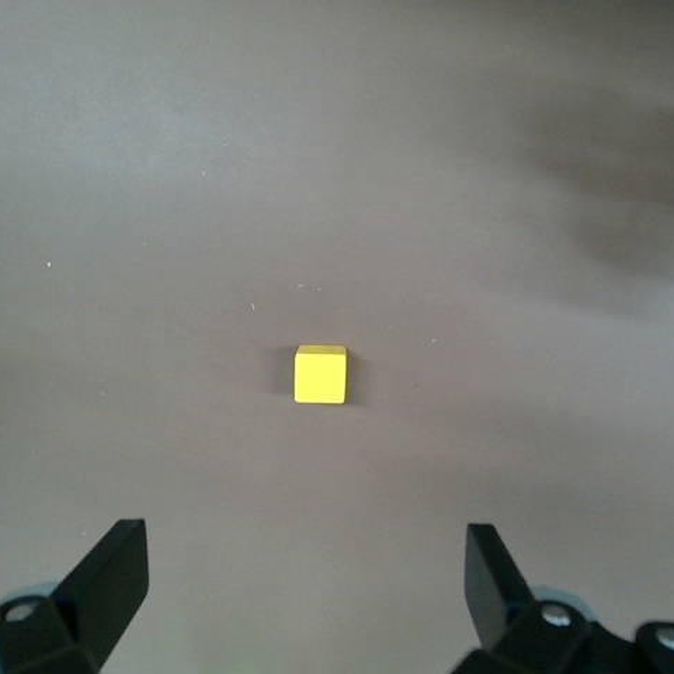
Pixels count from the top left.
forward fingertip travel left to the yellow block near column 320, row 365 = 37.0 cm
